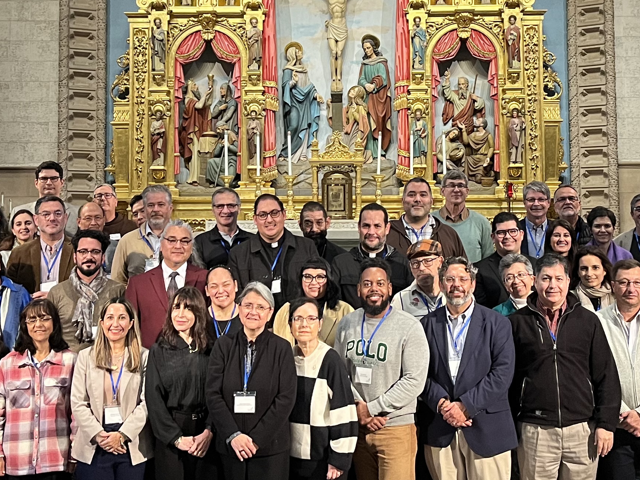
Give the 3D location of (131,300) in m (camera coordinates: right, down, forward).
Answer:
(-1.06, 0.34, 6.62)

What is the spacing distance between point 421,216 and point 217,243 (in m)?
1.36

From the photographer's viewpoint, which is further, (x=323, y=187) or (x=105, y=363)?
(x=323, y=187)

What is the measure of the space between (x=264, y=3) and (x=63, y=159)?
10.8ft

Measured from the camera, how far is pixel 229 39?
14804mm

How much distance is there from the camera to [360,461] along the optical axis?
245 inches

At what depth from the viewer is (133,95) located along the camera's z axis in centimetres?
1478

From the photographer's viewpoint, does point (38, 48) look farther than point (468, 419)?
Yes

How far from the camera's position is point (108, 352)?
6112 millimetres

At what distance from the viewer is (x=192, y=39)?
48.7ft

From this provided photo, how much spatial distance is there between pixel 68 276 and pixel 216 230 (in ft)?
3.79

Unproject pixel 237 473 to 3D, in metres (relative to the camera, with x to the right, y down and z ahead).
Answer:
(-0.41, 1.17, 5.97)

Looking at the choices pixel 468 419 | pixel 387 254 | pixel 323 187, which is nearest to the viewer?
pixel 468 419

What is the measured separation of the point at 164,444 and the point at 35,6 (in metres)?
10.5

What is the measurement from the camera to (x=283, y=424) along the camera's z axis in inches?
232

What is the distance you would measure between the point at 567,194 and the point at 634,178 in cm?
667

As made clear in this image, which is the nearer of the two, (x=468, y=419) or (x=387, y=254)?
(x=468, y=419)

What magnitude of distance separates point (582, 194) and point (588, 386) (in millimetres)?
9118

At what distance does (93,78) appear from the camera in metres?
15.2

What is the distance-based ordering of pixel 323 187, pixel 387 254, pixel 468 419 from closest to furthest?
pixel 468 419
pixel 387 254
pixel 323 187

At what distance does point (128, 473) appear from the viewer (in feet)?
20.0

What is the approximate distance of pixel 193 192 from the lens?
14690 mm

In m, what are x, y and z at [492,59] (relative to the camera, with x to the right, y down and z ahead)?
(2.22, -2.32, 14.71)
